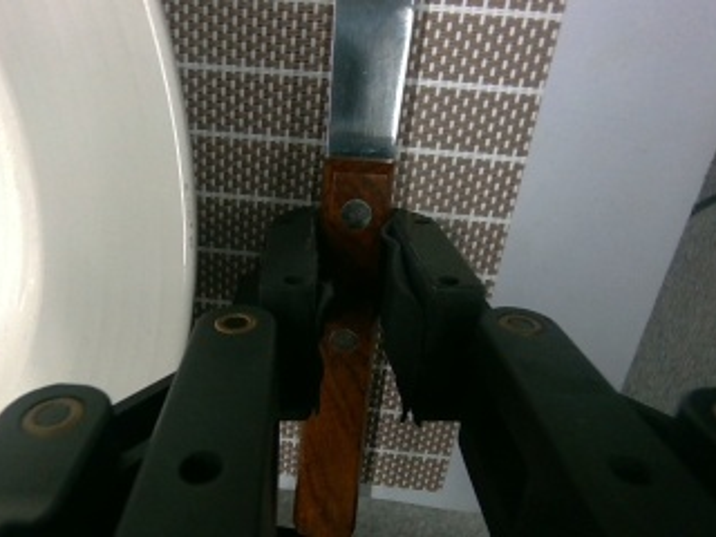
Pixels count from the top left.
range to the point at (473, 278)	8 cm
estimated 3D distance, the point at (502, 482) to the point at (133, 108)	7 cm
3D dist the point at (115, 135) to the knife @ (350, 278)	5 cm
